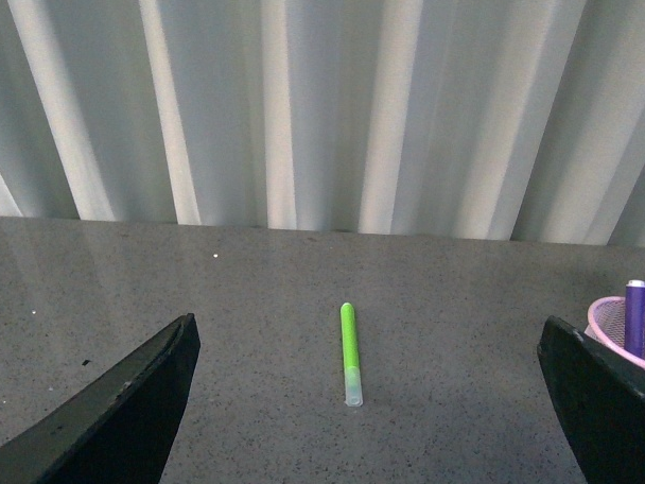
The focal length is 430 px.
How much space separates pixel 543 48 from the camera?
1.680 ft

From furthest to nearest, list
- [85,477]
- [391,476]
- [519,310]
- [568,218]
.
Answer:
[568,218] → [519,310] → [391,476] → [85,477]

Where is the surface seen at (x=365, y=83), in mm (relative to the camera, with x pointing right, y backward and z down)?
(59, -578, -217)

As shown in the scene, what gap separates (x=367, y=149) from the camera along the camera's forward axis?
617 mm

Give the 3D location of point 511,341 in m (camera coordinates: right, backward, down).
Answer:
(0.218, -0.481, 0.114)

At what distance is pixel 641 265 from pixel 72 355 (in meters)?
0.775

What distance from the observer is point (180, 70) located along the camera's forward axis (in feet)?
1.810

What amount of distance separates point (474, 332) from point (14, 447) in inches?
19.33

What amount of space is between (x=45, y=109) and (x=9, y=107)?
0.071 metres

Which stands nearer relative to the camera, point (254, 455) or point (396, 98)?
point (254, 455)

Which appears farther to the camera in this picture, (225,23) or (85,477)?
(225,23)

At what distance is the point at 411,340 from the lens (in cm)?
47.7

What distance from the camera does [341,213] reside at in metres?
0.700

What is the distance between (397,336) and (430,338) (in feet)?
0.124

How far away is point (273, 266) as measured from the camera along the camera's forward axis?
1.959ft

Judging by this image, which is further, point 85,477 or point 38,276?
point 38,276

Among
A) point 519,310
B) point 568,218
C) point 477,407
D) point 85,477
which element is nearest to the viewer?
point 85,477

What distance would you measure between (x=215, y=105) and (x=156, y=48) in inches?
4.15

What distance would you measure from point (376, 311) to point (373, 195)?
20.0cm

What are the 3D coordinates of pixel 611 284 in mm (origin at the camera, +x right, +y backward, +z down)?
(408, -588, 61)

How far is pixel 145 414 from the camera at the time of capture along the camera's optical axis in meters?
0.077

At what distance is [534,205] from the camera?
2.239 ft

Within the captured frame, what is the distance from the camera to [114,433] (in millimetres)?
67
